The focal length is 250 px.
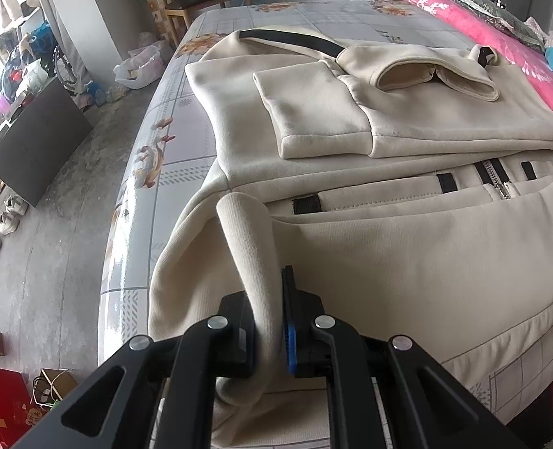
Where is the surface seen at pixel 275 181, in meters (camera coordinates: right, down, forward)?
(-0.001, -0.026, 0.150)

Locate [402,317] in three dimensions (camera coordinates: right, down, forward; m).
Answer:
(0.065, 0.049, 0.113)

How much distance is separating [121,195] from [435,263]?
23.7 cm

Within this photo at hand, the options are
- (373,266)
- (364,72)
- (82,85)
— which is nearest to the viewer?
(373,266)

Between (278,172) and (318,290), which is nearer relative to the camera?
(318,290)

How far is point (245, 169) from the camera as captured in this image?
0.496 ft

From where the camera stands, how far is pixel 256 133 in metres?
0.176

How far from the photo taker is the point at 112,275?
5.89 inches

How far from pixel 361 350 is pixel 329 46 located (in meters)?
0.264

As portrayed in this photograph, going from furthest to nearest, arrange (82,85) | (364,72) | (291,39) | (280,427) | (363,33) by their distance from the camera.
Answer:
(82,85) > (363,33) > (291,39) > (364,72) > (280,427)

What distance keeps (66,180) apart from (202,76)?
1177 millimetres

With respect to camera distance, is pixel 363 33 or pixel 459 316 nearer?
pixel 459 316

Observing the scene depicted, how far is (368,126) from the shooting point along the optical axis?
16.0cm

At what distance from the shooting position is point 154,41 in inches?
48.35

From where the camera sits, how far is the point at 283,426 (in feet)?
0.309

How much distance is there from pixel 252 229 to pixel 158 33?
76.89 inches

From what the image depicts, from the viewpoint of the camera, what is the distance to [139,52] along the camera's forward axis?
1130 millimetres

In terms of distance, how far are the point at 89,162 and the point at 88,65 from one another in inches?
31.66

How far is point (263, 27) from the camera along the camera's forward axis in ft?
0.755

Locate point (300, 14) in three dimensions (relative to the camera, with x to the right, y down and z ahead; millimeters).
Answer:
(51, -412, 367)

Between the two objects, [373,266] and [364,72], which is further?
[364,72]

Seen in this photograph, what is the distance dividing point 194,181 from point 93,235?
85.0 cm

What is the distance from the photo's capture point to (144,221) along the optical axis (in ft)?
0.537
